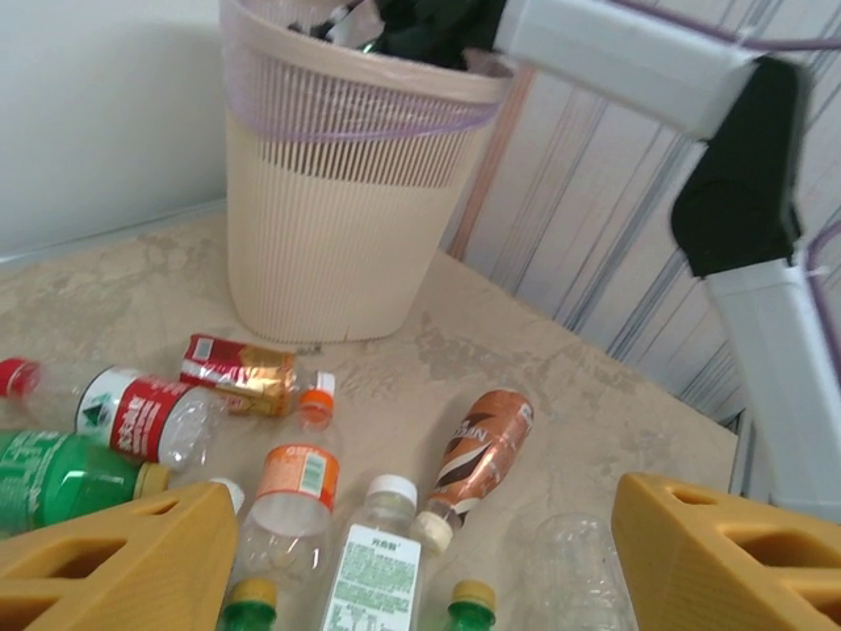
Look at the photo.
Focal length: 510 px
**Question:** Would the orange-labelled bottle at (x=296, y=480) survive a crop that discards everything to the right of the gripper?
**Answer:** Yes.

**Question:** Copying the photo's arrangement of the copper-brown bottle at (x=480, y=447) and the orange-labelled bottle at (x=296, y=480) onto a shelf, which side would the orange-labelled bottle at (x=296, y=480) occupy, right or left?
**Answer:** Left.

